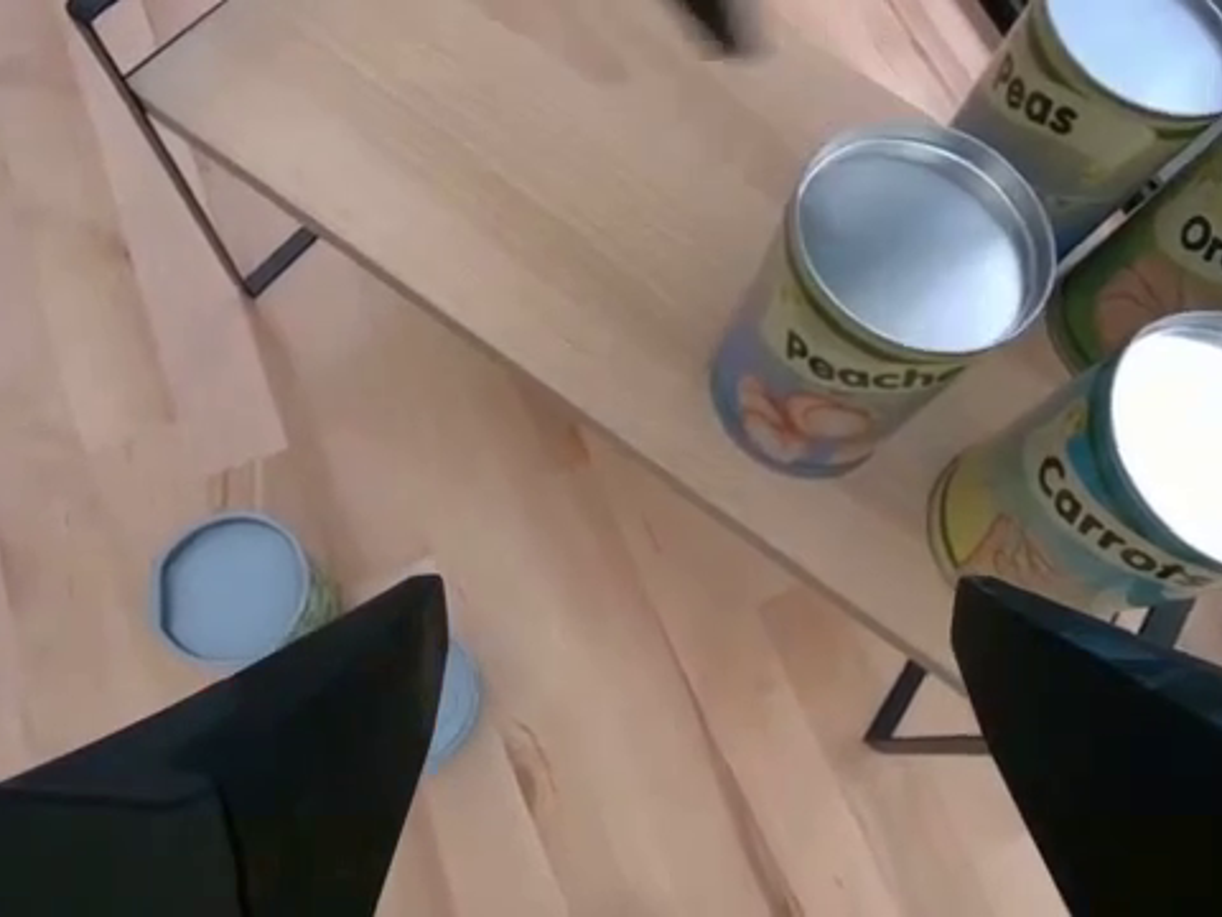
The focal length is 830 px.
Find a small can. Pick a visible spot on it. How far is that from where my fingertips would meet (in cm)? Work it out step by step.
Where the fingertips would meet: pixel (716, 603), depth ≈ 10.9 cm
Small can: pixel (905, 281), depth ≈ 20.5 cm
Forward = object depth − fingertip depth = 20.5 − 10.9 = 9.6 cm
Right of the fingertips ≈ 5.6 cm
Down from the fingertips ≈ -6.3 cm
Distance = √(forward² + right² + down²) = √(9.6² + 5.6² + (-6.3)²) = 12.8 cm
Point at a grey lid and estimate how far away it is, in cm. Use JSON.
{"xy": [230, 571], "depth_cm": 34.5}
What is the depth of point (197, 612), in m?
0.34
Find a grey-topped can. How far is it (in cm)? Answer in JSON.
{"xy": [1113, 77], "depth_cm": 23.1}
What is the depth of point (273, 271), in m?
0.45
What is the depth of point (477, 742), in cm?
38.4
